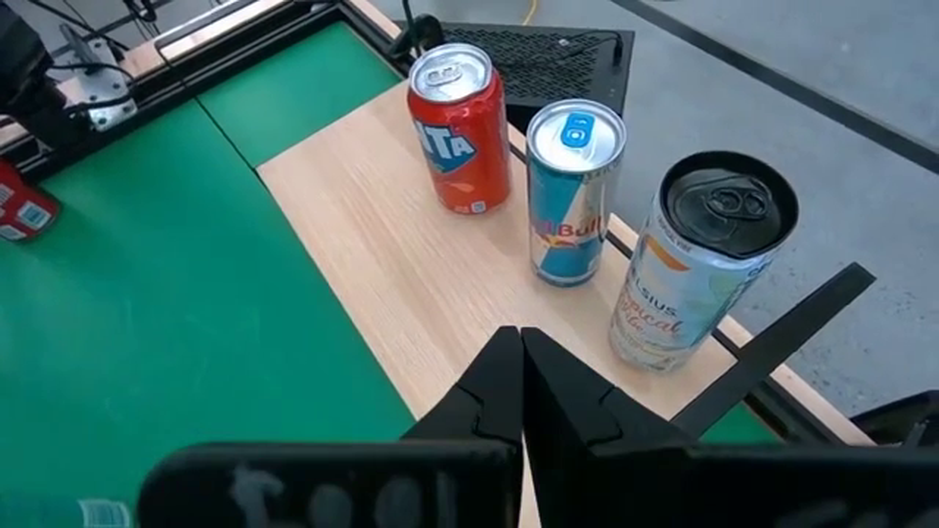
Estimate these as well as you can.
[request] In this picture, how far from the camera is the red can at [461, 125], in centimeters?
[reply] Approx. 30.9 centimeters
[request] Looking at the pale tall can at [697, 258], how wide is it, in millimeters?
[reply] Approx. 51 millimeters
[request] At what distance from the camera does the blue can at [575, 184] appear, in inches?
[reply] Approx. 9.9 inches
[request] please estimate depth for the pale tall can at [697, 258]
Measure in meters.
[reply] Approx. 0.193 meters
